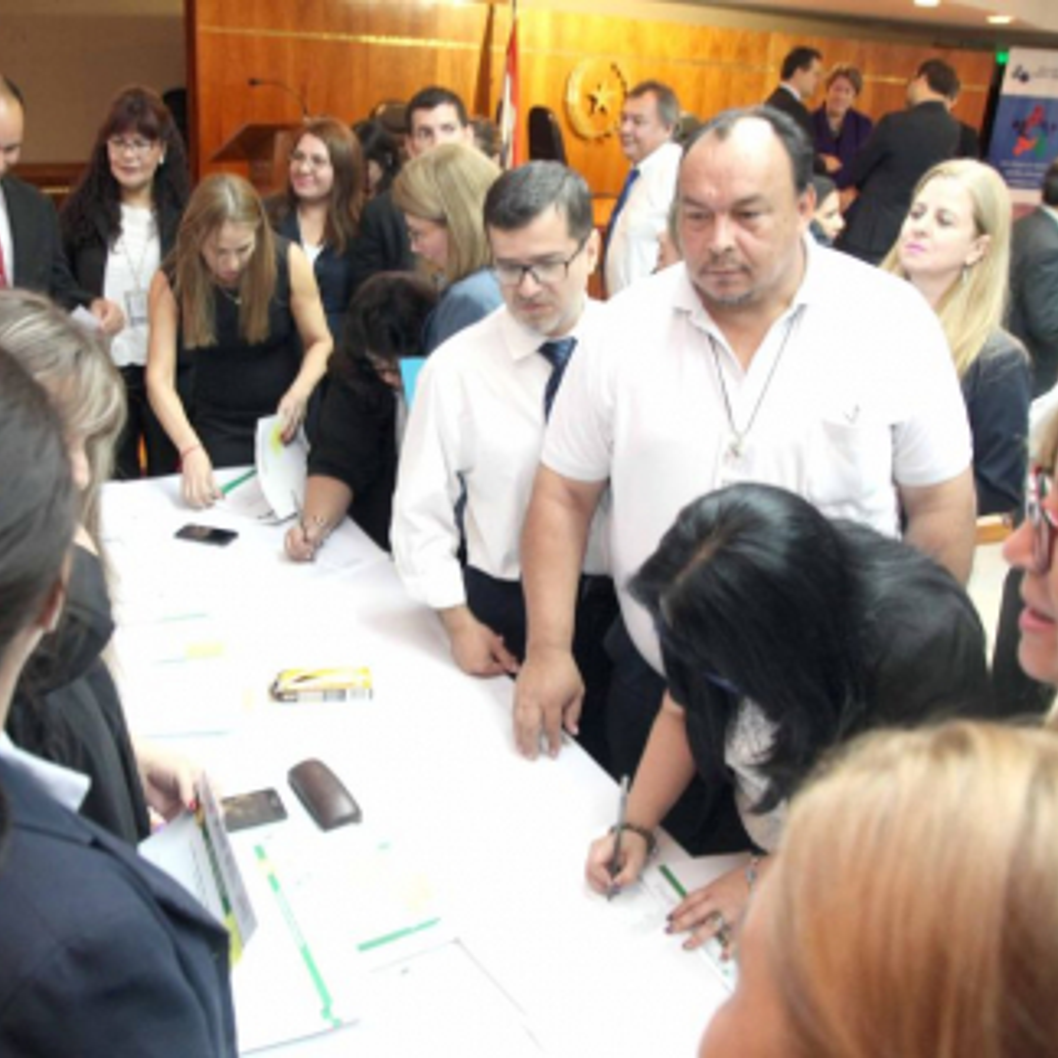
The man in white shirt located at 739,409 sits 1.65m from the camera.
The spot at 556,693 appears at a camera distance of 1.64m.
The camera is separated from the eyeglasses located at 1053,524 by 1.10m.
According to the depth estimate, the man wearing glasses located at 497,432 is 1.87m from the camera.
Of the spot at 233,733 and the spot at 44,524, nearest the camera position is the spot at 44,524.
